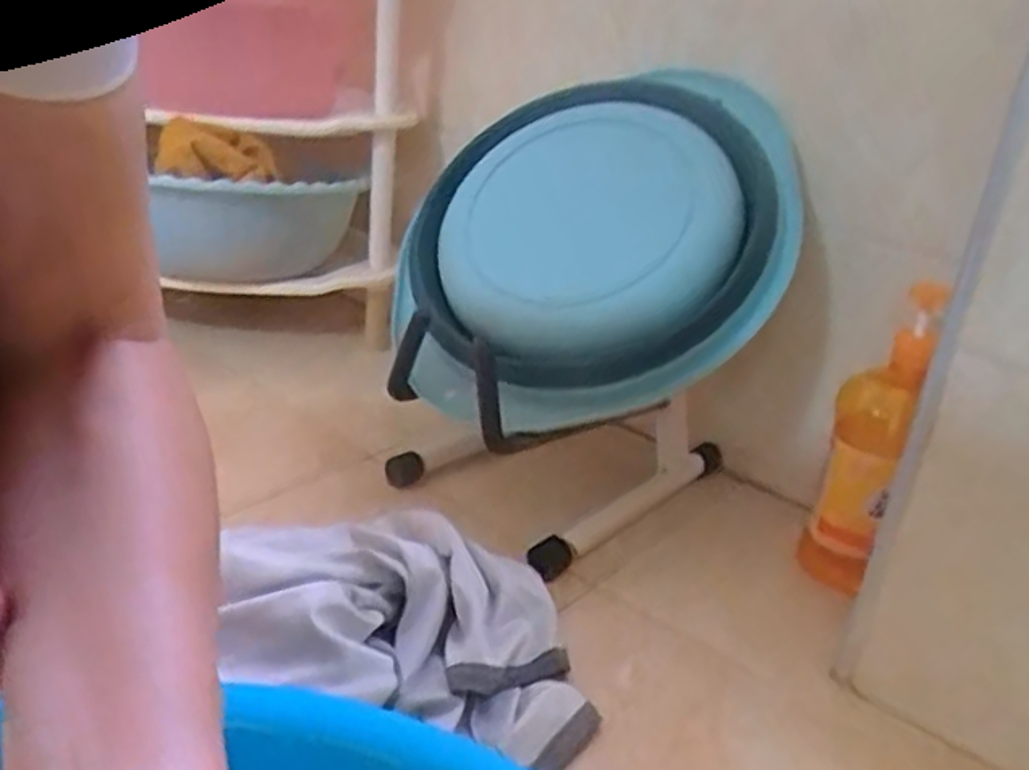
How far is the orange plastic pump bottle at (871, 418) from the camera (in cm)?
79.7
